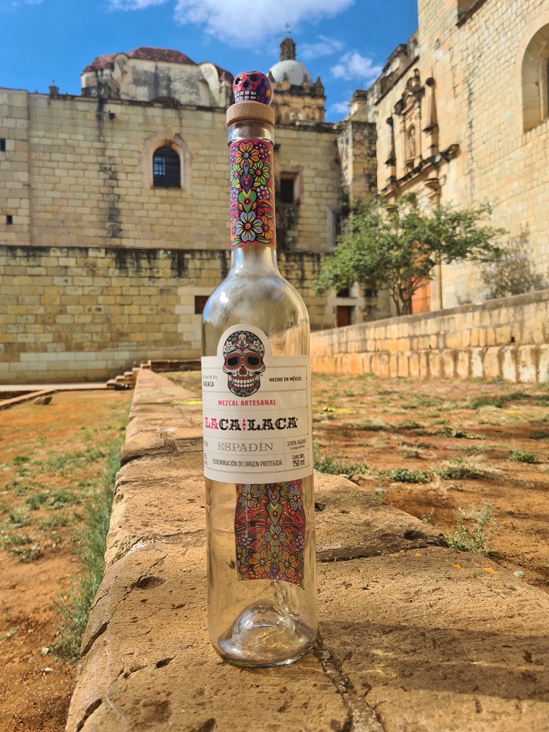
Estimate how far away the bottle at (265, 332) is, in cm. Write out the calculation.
Opposite edges: (246, 72), (265, 665)
Real size ~ 39.0 cm
Apparent size = sqrt((265 - 246)**2 + (665 - 72)**2) = 593 px
Focal length ~ 550 px
Depth = focal length * real size / apparent size = 550 * 39.0 / 593 = 36.2 cm
